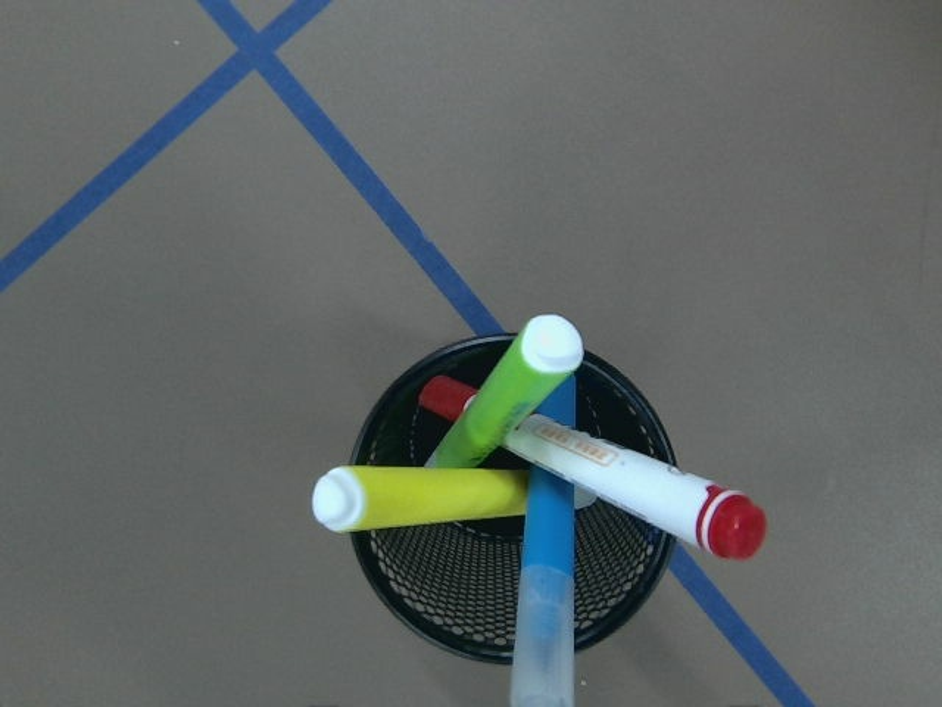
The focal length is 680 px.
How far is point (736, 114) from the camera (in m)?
0.273
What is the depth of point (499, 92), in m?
0.275
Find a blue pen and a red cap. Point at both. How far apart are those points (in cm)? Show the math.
Blue pen: at (540, 673), depth ≈ 15.0 cm
Red cap: at (738, 523), depth ≈ 14.8 cm
Gap in the image plane ≈ 5.5 cm
Depth gap = 15.0 − 14.8 = 0.2 cm
Total distance = √(gap in the image plane² + depth gap²) = √(5.5² + 0.2²) = 5.5 cm
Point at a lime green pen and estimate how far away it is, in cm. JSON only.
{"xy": [545, 352], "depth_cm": 16.0}
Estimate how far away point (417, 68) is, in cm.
27.6
